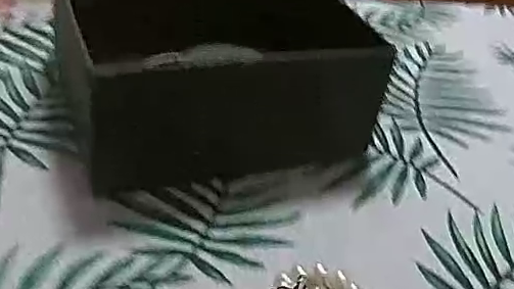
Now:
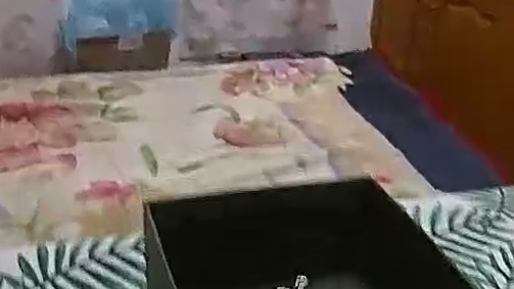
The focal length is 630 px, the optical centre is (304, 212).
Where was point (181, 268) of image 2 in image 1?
[87, 25]
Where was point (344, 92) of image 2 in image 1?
out of view
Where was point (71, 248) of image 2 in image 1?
out of view
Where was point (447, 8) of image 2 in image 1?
out of view
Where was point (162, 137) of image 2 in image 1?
out of view
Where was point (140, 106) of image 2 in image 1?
out of view
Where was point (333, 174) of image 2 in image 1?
hidden
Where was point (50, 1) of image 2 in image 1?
out of view
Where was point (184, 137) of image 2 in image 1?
out of view
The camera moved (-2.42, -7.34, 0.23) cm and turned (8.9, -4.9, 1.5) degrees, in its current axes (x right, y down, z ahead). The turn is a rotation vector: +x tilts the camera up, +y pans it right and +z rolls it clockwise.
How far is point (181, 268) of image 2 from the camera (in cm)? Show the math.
In image 1: (87, 25)
Lens distortion: too large to triangulate
Depth by eye: about 31.7 cm
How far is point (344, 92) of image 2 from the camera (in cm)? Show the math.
In image 1: out of view, so can't triangulate
Depth by eye: about 142.3 cm
